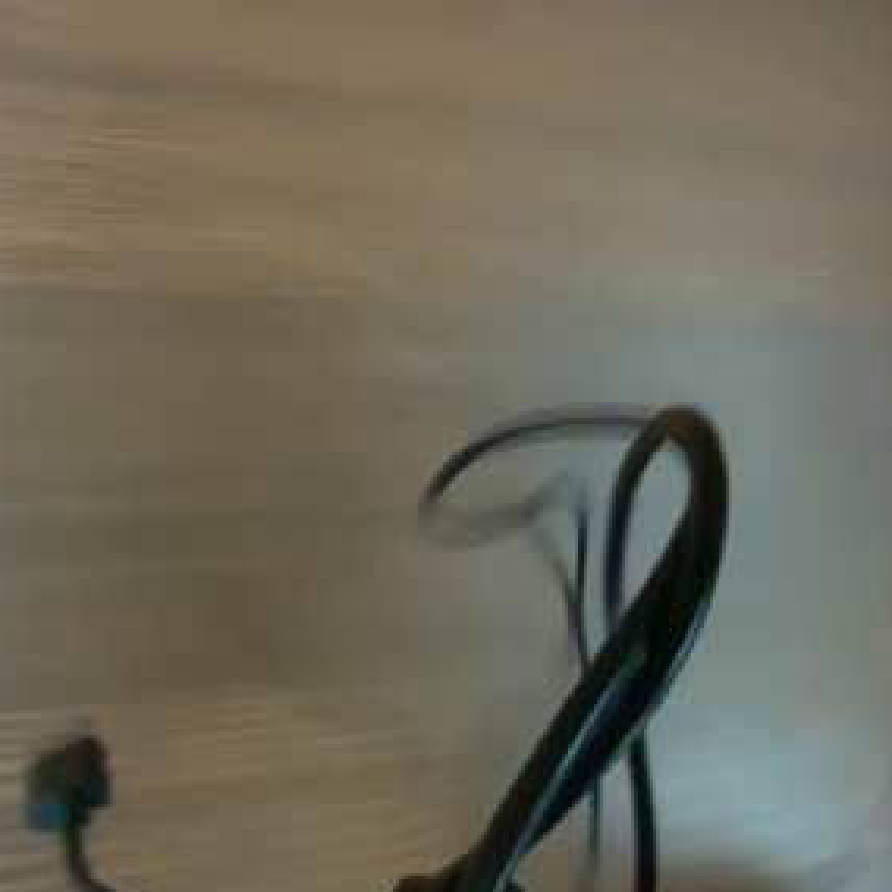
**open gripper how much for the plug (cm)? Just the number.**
2.3

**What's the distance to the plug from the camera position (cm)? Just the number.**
30.6

